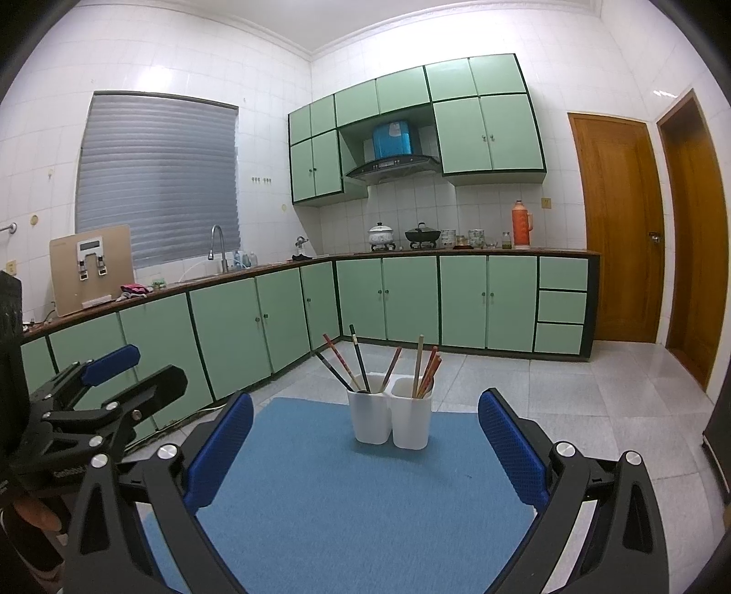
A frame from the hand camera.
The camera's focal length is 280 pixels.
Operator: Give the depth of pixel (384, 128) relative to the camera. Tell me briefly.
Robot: Estimated at 6.9 ft.
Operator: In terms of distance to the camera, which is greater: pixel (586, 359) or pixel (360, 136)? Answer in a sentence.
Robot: Pixel (360, 136) lies farther out.
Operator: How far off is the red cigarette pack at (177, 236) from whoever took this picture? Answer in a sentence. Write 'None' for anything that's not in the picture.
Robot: None
